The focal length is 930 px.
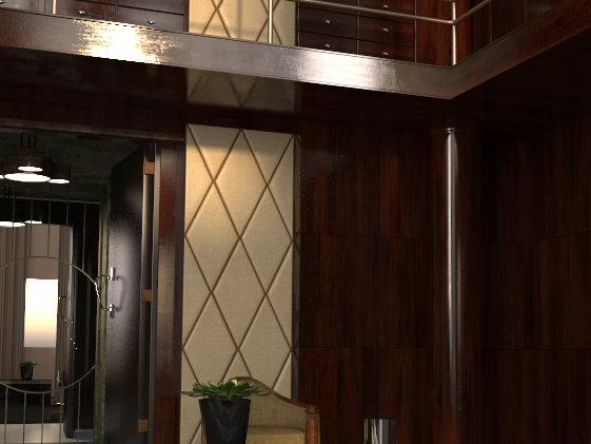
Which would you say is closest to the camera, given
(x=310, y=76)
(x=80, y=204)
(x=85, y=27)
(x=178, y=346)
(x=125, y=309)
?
(x=85, y=27)

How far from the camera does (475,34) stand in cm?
567

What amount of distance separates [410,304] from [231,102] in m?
1.48

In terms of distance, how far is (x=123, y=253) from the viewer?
17.4 feet

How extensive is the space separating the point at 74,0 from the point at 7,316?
2.43 meters

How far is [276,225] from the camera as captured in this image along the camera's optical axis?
5.04 meters

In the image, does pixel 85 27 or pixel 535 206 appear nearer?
pixel 85 27

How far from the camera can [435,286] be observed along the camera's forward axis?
4894 millimetres

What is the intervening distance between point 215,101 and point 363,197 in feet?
3.25

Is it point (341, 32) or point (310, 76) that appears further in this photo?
point (341, 32)

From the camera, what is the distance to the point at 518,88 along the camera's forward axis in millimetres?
4438

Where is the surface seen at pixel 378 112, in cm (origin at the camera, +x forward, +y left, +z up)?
(491, -43, 57)

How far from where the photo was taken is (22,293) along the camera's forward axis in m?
6.40

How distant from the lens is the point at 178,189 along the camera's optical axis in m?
5.02

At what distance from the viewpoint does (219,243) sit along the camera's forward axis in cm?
492

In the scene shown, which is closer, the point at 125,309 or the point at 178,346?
the point at 178,346

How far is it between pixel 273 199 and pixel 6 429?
8.66 feet

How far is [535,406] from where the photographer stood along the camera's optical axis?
5.14m

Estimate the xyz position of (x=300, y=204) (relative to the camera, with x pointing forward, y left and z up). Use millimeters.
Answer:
(5007, -29, 94)

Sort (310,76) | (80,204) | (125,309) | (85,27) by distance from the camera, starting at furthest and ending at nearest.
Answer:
1. (80,204)
2. (125,309)
3. (310,76)
4. (85,27)

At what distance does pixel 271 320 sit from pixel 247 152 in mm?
906

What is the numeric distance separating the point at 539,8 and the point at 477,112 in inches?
27.2

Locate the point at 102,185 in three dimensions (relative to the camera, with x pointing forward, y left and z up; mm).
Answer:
(6516, 1333, 252)
